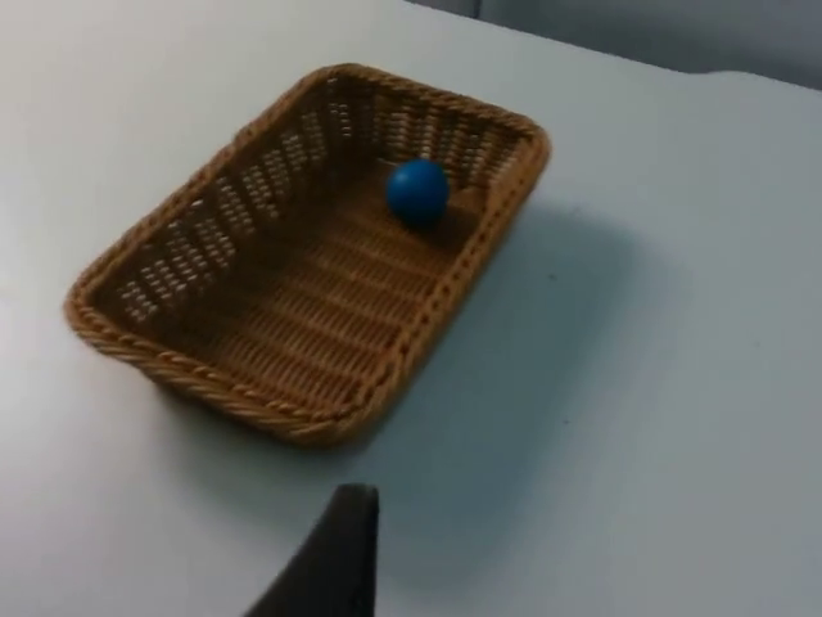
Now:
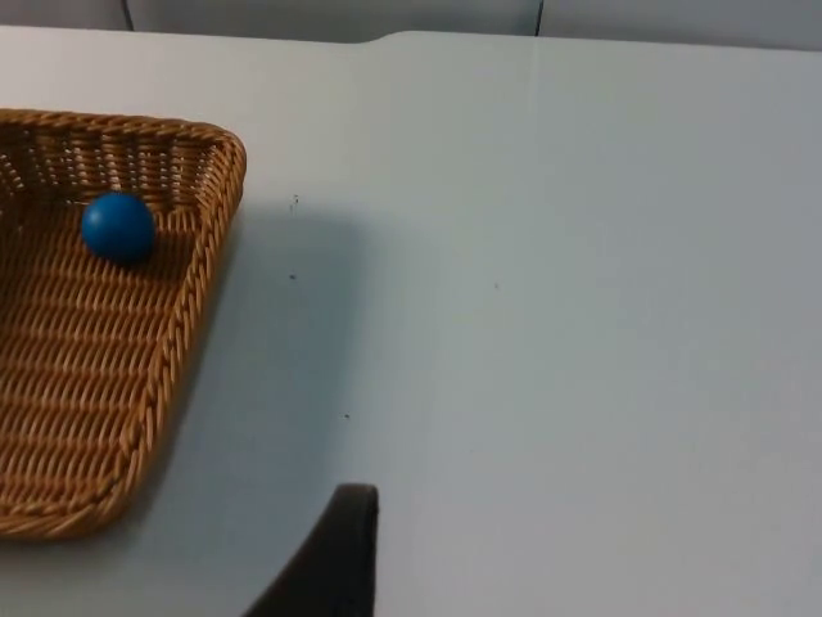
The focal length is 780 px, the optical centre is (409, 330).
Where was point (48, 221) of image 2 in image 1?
[358, 171]
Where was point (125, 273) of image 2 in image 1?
[409, 233]
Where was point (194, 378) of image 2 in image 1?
[441, 344]
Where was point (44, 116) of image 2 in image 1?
[388, 78]
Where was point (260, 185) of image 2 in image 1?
[552, 184]
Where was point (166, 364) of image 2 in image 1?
[425, 321]
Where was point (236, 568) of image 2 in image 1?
[431, 526]
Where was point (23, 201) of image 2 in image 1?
[344, 148]
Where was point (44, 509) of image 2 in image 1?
[293, 411]
